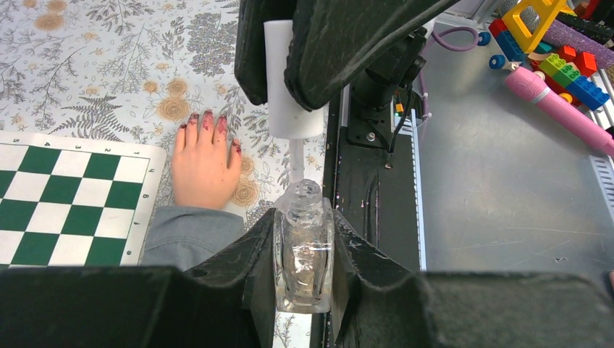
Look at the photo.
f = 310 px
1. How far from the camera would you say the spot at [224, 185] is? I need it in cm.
Approximately 39.5 centimeters
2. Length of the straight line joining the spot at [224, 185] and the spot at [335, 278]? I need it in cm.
Approximately 32.1 centimeters
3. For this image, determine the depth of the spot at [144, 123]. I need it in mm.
Approximately 446 millimeters
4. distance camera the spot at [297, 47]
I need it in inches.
Approximately 2.8 inches
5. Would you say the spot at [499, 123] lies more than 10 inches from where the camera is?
Yes
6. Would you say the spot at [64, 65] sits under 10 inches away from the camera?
No
